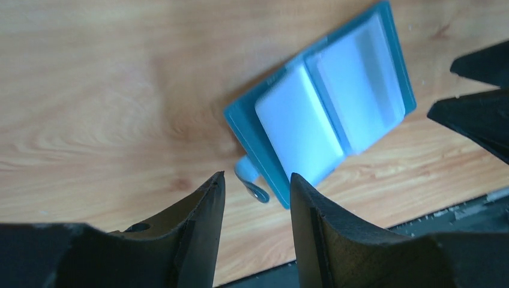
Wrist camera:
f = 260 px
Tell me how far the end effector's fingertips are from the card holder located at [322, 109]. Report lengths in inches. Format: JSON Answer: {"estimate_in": 3.5}
